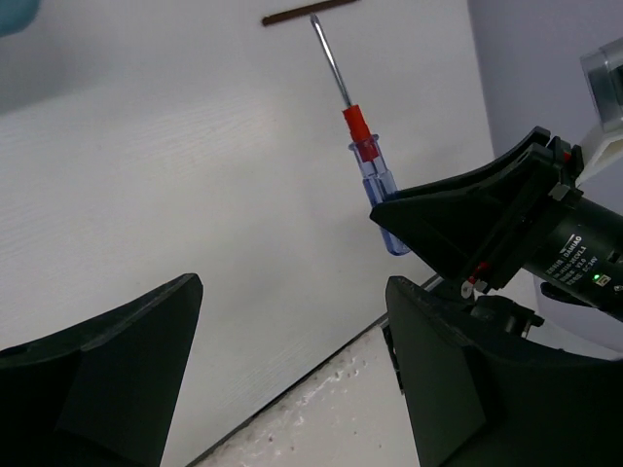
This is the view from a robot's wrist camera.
For the fingertips to be even with the screwdriver, the arm must advance 124 mm.
The arm's lateral step to align the jaws with the screwdriver is 57 mm to the right.
